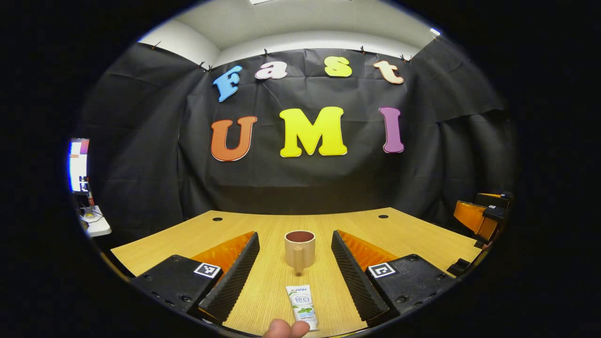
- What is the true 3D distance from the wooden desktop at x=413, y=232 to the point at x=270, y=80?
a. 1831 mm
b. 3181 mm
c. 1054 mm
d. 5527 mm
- c
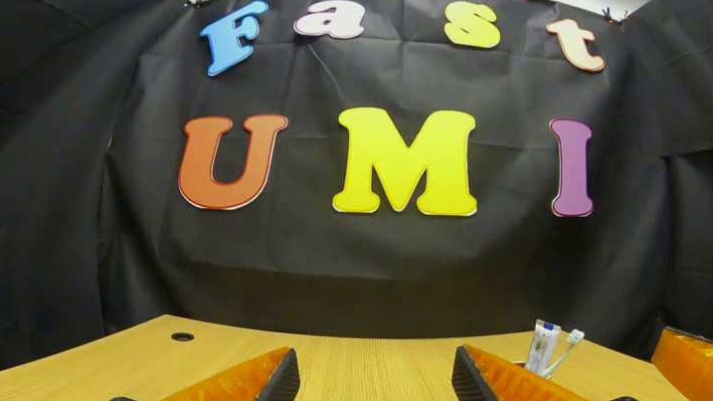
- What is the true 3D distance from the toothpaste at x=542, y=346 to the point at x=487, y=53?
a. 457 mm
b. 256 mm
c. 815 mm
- c
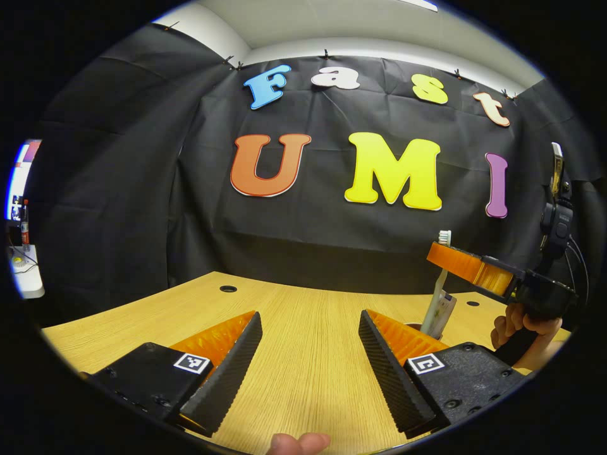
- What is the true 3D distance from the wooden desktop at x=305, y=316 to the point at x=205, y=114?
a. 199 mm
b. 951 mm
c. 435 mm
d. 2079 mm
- b
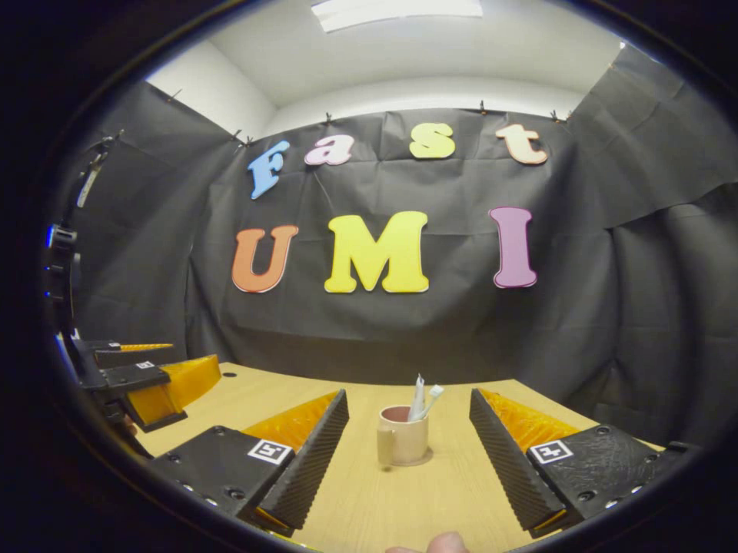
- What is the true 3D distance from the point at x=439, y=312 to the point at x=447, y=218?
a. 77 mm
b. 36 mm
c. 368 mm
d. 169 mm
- c
